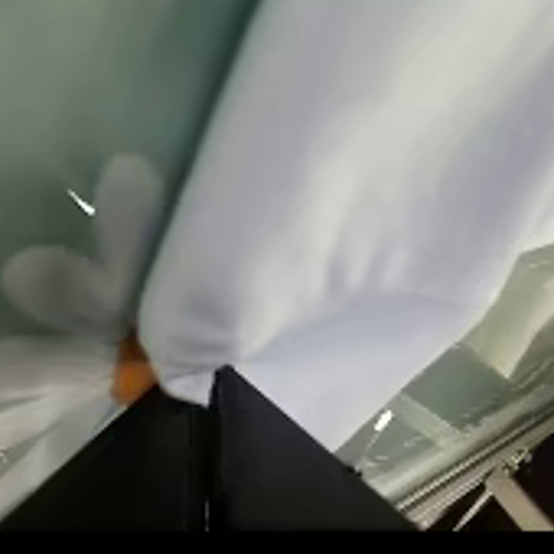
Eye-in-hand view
<question>Along the viewing direction, how far away is the spot at 53,34? Tell me briefly.</question>
<answer>Somewhere near 10.2cm.</answer>
<question>How far away from the viewer does the spot at 30,145 sit? Tell me briefly.</question>
<answer>Somewhere near 11.0cm.</answer>
<question>In this picture, how far from the camera is the spot at 177,223? Tell me briefly.</question>
<answer>14.5cm from the camera.</answer>
<question>What distance separates the spot at 66,190 from the camera? Tell me briefly.</question>
<answer>Close to 12.0cm.</answer>
<question>From where this photo was taken, how far away is the spot at 96,347? Tell me briefly.</question>
<answer>It's 15.1cm away.</answer>
<question>Verify: the spot at 467,441 has smaller depth from the camera than the spot at 226,187. True or false?</question>
<answer>False</answer>
